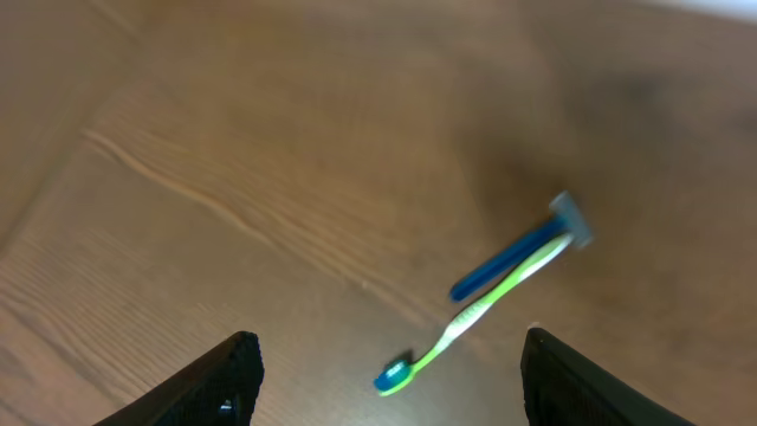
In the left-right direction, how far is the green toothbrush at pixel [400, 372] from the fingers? For the green toothbrush at pixel [400, 372]: 0.015 m right.
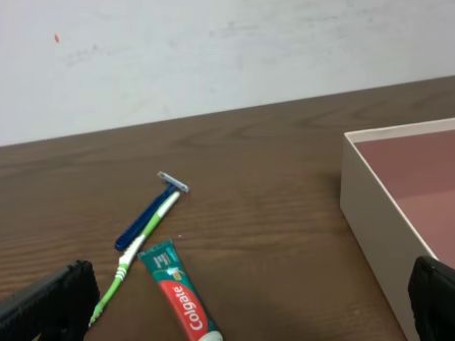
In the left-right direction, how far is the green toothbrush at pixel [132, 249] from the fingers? For the green toothbrush at pixel [132, 249]: 0.111 m left.
